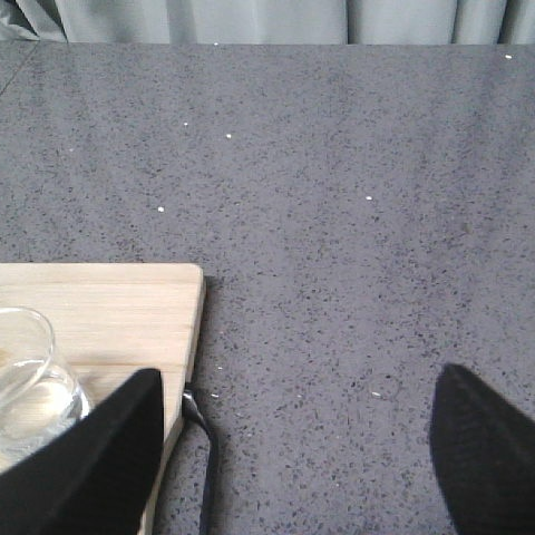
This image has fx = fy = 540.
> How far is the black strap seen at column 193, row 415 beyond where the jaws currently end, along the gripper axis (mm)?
132 mm.
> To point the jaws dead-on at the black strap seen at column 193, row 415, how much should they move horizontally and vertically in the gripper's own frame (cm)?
Left: 5.6 cm, down: 10.1 cm.
